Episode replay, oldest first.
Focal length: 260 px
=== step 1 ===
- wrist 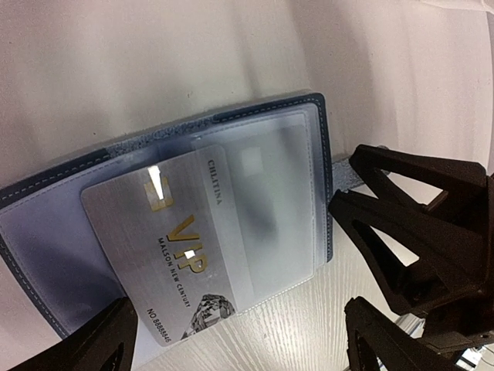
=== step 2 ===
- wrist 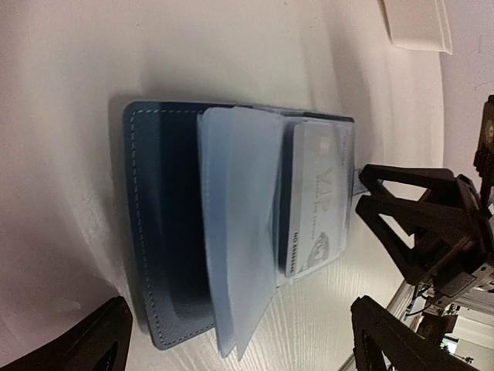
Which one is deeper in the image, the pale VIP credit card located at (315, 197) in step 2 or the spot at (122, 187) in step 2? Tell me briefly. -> The more distant is the pale VIP credit card located at (315, 197) in step 2.
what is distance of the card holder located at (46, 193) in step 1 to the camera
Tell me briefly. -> 7.8cm or so.
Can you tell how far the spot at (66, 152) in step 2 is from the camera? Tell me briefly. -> 7.6cm or so.
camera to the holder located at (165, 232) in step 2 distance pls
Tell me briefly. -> 9.5cm, roughly.
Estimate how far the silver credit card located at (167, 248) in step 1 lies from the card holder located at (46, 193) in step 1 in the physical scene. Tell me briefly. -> roughly 5.2cm
